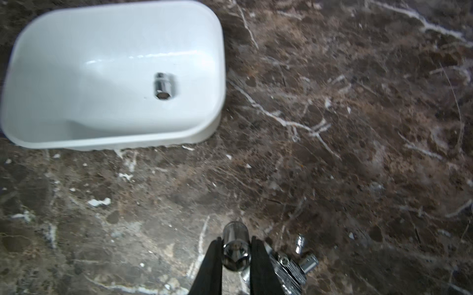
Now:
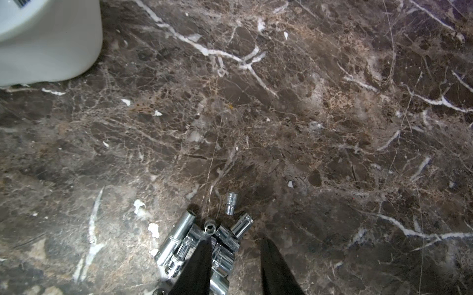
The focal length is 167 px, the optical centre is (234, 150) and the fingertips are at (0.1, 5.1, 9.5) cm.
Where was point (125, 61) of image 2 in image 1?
[230, 129]
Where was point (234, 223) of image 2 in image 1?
[301, 260]
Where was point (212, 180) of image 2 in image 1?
[284, 221]
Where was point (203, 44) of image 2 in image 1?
[282, 118]
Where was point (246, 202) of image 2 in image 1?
[311, 244]
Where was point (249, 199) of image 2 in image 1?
[314, 242]
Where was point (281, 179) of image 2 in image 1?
[342, 229]
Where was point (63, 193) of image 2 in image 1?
[187, 214]
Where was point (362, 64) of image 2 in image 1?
[424, 134]
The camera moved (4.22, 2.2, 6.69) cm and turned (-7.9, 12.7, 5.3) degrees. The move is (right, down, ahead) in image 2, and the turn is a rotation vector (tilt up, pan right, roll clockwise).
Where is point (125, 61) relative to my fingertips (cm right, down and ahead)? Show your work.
Match in image 1: (230, 129)
Lens distortion: small
With the camera's turn undone = (230, 129) rotated by (7.9, -12.7, -5.3) degrees = (188, 106)
Parallax in x = 188 - 125 = 63 px
Pixels from centre = 188 - 234 = -46 px
Depth = (focal length * move right - pixels from centre * move ahead) / parallax = (167 * 4.22 - (-46) * 6.69) / 63 = (704.74 - (-307.74)) / 63 = 1012.48 / 63 = 16.1 cm
Right of the camera ≈ -10.6 cm
Down from the camera ≈ -8.1 cm
Offset = (right, down, depth) - fingertips = (-10.6, -8.1, 16.1) - (0.1, 5.1, 9.5) = (-10.7, -13.2, 6.6) cm
Between the fingers? no
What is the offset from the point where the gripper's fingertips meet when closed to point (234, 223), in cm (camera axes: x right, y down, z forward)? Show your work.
Match in image 1: (301, 260)
Lens distortion: small
With the camera's turn undone = (301, 260) rotated by (7.9, -12.7, -5.3) degrees = (265, 220)
Parallax in x = 265 - 234 = 31 px
Pixels from centre = 265 - 234 = 31 px
Depth = (focal length * move right - pixels from centre * move ahead) / parallax = (167 * 4.22 - 31 * 6.69) / 31 = (704.74 - 207.39) / 31 = 497.35 / 31 = 16.0 cm
Right of the camera ≈ 0.0 cm
Down from the camera ≈ 6.5 cm
Offset = (right, down, depth) - fingertips = (0.0, 6.5, 16.0) - (0.1, 5.1, 9.5) = (-0.1, 1.4, 6.5) cm
Between the fingers? no
